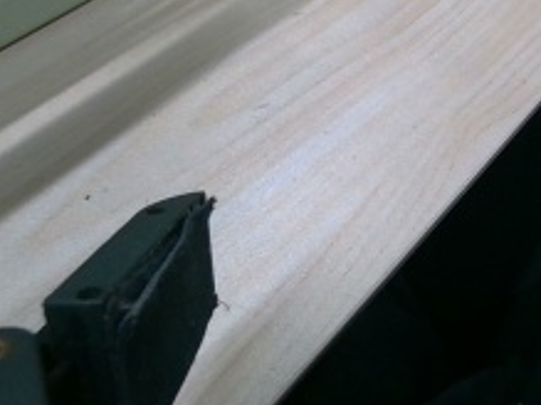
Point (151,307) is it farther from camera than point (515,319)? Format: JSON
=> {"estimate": false}
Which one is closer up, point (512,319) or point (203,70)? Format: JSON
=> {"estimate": "point (203,70)"}
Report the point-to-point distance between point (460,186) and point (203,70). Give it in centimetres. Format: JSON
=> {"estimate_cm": 8.1}
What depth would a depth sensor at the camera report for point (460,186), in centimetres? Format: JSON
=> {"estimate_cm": 14.4}
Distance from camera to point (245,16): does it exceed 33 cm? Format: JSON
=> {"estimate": false}
